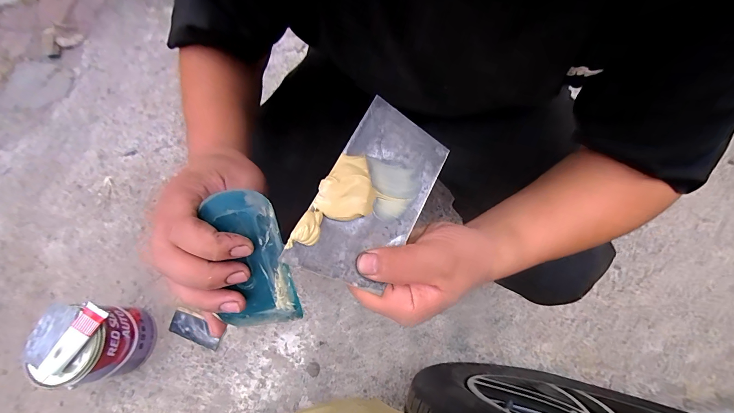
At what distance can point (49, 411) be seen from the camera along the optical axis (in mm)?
743

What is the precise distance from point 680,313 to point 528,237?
82.1cm

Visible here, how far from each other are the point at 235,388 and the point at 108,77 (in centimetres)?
103.9

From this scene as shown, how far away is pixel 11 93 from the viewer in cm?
104.2

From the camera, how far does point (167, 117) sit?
0.987 meters

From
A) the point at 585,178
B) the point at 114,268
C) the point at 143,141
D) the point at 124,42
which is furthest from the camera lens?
the point at 124,42

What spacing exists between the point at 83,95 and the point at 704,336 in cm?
185.7

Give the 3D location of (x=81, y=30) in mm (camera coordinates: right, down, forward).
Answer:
(-949, -585, 1043)

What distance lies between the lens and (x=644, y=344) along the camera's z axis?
29.12 inches

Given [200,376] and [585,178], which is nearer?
[585,178]

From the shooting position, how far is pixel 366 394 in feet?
2.374

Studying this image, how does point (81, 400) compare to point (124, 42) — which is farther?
point (124, 42)

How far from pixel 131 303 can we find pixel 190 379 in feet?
0.858

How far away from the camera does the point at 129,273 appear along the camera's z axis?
0.833 m

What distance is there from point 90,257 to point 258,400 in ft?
1.958

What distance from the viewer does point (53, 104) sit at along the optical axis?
99.2 cm

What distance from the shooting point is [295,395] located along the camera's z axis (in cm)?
73.0

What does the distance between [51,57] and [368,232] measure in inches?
59.18

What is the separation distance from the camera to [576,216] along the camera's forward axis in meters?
0.286

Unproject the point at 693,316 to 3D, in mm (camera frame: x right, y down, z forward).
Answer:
(781, 264, 751)

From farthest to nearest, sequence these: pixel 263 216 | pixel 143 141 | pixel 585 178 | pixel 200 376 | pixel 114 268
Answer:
pixel 143 141
pixel 114 268
pixel 200 376
pixel 585 178
pixel 263 216

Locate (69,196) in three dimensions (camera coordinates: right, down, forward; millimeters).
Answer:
(-862, -28, 909)
